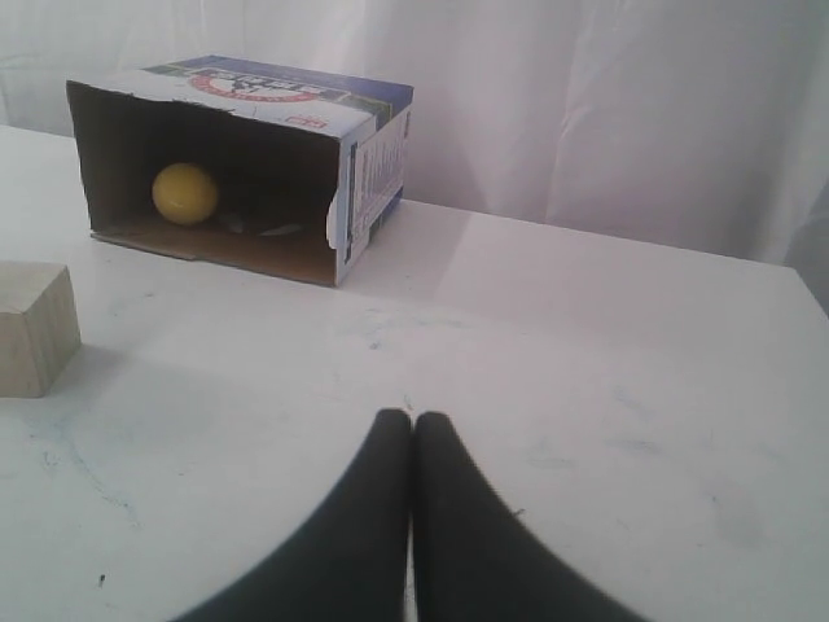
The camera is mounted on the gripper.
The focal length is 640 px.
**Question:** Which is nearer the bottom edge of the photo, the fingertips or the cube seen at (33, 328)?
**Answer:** The fingertips

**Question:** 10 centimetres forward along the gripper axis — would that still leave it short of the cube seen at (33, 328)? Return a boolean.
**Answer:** True

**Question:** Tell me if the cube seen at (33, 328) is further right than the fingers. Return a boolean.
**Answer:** False

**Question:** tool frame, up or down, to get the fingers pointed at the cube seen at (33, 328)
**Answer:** Down

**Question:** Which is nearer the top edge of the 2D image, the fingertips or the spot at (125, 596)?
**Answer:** The fingertips

